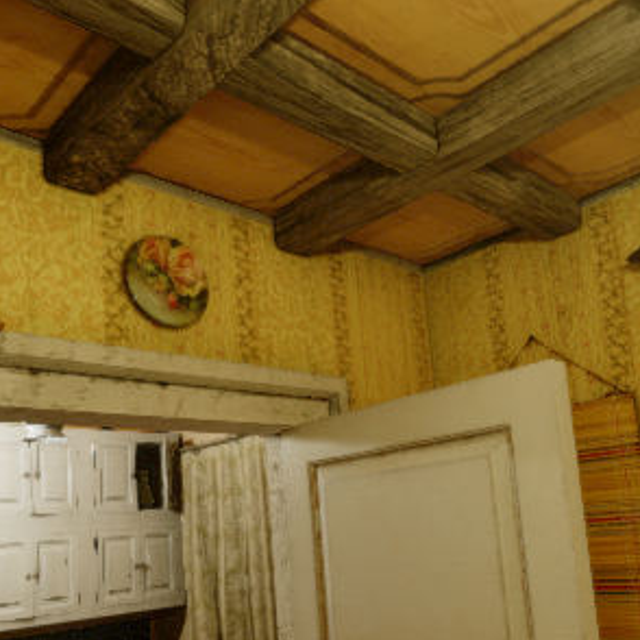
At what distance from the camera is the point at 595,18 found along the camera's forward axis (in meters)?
1.83

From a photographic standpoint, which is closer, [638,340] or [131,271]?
[131,271]

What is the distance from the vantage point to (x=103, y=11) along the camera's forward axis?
1.56 metres

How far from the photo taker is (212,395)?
2274 mm

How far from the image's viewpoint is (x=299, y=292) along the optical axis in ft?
8.93

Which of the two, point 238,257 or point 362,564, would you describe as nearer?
point 362,564

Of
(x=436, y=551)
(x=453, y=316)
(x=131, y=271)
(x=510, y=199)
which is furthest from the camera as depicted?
(x=453, y=316)

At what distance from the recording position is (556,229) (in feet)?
8.96

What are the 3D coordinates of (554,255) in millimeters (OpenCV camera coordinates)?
(931, -235, 2798)

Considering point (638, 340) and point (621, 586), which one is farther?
point (638, 340)

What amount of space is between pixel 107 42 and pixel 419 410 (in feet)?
4.09

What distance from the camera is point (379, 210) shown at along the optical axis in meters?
2.46

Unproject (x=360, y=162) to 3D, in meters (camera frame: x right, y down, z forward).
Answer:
(0.14, -0.50, 2.40)

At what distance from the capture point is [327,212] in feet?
8.22

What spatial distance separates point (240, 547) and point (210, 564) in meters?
0.37

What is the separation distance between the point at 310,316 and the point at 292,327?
0.11 metres

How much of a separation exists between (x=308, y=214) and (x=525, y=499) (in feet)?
4.30

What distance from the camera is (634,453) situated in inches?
93.3

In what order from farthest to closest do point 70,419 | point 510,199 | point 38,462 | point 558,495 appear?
point 38,462 > point 510,199 > point 70,419 > point 558,495

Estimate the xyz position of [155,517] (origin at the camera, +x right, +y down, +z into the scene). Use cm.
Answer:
(-104, 127, 434)

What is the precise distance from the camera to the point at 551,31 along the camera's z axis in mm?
1869

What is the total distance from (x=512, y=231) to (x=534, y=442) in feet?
4.60

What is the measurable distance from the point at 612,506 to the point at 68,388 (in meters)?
1.86
